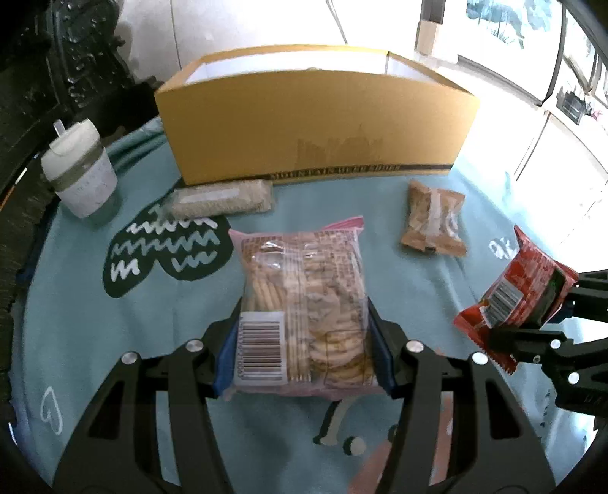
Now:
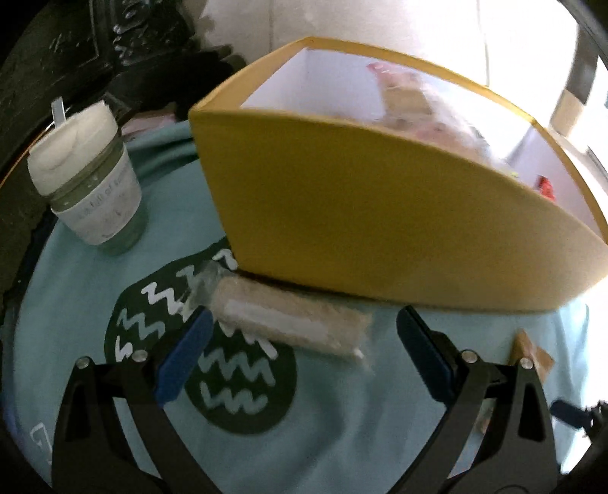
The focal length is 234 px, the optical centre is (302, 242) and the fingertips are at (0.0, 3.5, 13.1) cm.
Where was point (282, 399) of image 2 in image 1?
[226, 249]
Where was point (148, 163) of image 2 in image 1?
[116, 164]
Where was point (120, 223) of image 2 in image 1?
[107, 192]
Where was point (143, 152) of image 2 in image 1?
[114, 155]
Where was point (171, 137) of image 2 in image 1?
[131, 142]
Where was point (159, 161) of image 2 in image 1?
[123, 162]
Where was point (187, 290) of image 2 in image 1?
[156, 216]
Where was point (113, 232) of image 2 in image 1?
[103, 200]
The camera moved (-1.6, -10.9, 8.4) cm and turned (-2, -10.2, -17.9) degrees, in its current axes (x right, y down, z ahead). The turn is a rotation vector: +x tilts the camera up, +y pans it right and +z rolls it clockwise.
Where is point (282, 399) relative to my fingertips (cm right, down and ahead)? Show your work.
In image 1: (226, 249)
Lens distortion: too large to triangulate
Estimated depth ≈ 11.4 cm
Right of the camera ≈ -1.2 cm
Down from the camera ≈ 9.2 cm
From the fingertips = (right, down, depth) − fingertips = (-1.2, 9.2, 11.4) − (0.0, 3.5, 13.1) = (-1.2, 5.7, -1.7) cm
Is that point where the fingertips would close? no
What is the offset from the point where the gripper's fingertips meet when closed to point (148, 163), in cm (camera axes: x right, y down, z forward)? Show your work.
In image 1: (116, 164)
Lens distortion: too large to triangulate
Estimated depth ≈ 19.8 cm
Right of the camera ≈ -16.3 cm
Down from the camera ≈ -8.3 cm
From the fingertips = (right, down, depth) − fingertips = (-16.3, -8.3, 19.8) − (0.0, 3.5, 13.1) = (-16.3, -11.8, 6.7) cm
Is that point where the fingertips would close? no
